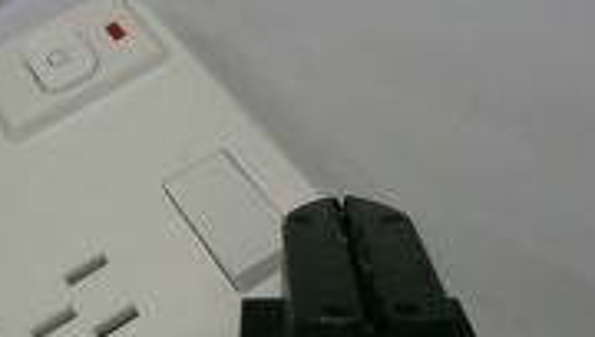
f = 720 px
[request] Compared to the spot at (345, 292), how much farther from the lens is the spot at (173, 117), in mm? No need to be exact.
[reply] 64 millimetres
[request] Need to know if the spot at (421, 37) is further from the camera than the spot at (424, 295). Yes or no?
[reply] yes
[request] hey which is further back, the spot at (216, 262) or the spot at (322, 279)
[reply] the spot at (216, 262)
